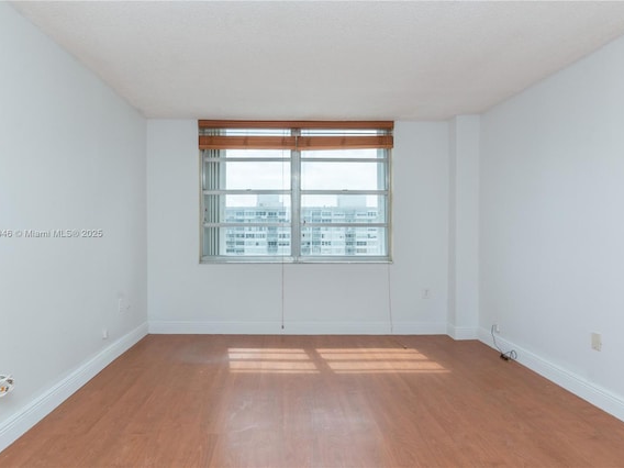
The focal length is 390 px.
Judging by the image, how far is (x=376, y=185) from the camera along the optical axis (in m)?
4.61

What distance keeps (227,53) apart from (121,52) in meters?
0.74

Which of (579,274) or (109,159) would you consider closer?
(579,274)

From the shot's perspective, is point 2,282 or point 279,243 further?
point 279,243

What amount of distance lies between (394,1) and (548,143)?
1.90 metres

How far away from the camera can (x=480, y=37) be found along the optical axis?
2.47m

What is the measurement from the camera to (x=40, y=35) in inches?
95.9

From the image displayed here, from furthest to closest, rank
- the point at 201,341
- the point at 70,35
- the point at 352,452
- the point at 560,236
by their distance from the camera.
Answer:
the point at 201,341 > the point at 560,236 > the point at 70,35 > the point at 352,452

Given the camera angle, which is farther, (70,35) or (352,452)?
(70,35)

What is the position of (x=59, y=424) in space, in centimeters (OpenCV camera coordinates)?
(-155, 117, 239)

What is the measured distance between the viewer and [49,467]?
6.47ft

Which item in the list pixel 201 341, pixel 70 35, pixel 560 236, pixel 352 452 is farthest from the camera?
pixel 201 341

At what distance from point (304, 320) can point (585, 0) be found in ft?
11.8

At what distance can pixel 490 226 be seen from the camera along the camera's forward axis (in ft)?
13.3

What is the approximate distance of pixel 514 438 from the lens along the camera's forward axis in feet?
7.37

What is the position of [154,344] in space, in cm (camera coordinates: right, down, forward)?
(-163, 114, 402)

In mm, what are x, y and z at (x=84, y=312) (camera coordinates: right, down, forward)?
(-1760, 606, 3003)

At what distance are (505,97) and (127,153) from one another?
12.1 feet

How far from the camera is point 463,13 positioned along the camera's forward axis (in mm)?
2197

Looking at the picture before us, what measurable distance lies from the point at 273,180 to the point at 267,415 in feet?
8.94

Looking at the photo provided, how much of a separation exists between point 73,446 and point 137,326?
6.71 ft

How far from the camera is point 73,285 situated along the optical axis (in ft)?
9.32

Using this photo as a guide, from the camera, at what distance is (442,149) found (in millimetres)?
4488
